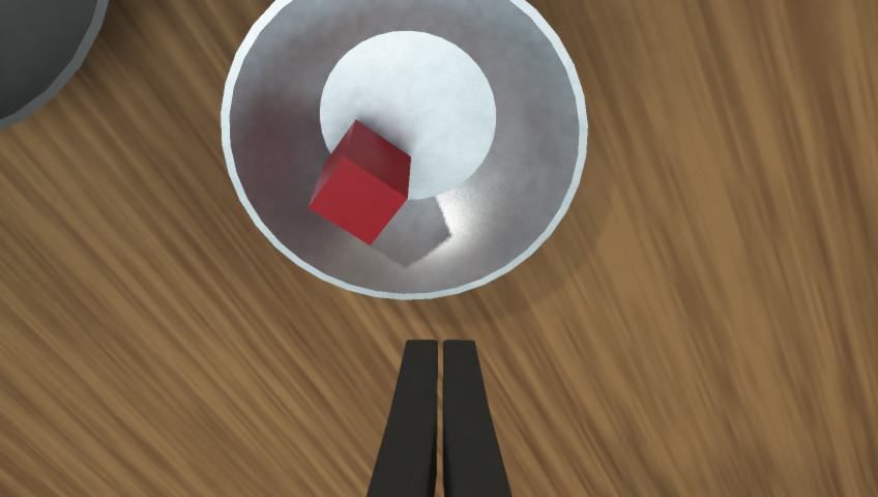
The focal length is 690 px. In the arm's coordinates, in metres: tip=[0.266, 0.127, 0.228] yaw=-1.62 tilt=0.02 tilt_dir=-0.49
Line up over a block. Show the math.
Block: pixel (362, 183)
Spot straight below the gripper: (439, 119)
Error right in the image ~ -0.028 m
Error up in the image ~ -0.009 m
Image right, in the arm's axes = (cos(yaw), sin(yaw)) = (cos(-1.62), sin(-1.62)) = (-0.049, -0.999)
Image up, in the arm's axes = (-sin(yaw), cos(yaw)) = (0.999, -0.049)
Move = error right * image right + error up * image up = -0.028 * (-0.049, -0.999) + (-0.009) * (0.999, -0.049) = (-0.008, 0.028) m
Goal = tip + move = (0.266, 0.127) + (-0.008, 0.028) = (0.258, 0.155) m
Length of the move = sqrt((-0.008)**2 + 0.028**2) = 0.029 m
Lined up before the move (within 0.02 m)? 0.029 >= 0.02, so no
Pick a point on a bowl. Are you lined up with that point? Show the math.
Bowl: pixel (432, 101)
Spot straight below the gripper: (439, 119)
Error right in the image ~ -0.003 m
Error up in the image ~ 0.007 m
Image right, in the arm's axes = (cos(yaw), sin(yaw)) = (cos(-1.62), sin(-1.62)) = (-0.049, -0.999)
Image up, in the arm's axes = (-sin(yaw), cos(yaw)) = (0.999, -0.049)
Move = error right * image right + error up * image up = -0.003 * (-0.049, -0.999) + 0.007 * (0.999, -0.049) = (0.007, 0.003) m
Goal = tip + move = (0.266, 0.127) + (0.007, 0.003) = (0.273, 0.130) m
Length of the move = sqrt(0.007**2 + 0.003**2) = 0.008 m
Lined up (within 0.02 m)? 0.008 < 0.02, so yes
